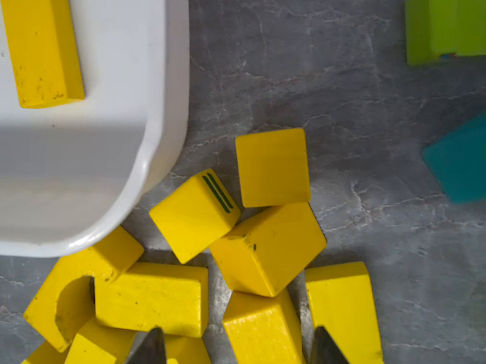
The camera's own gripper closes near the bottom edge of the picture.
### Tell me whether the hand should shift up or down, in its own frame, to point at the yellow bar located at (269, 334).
Down

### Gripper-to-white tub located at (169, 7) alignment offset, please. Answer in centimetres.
Left: 2.2 cm, up: 8.3 cm

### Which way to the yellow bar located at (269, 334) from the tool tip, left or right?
Right

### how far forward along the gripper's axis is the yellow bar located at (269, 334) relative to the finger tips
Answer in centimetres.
Roughly 3.8 cm

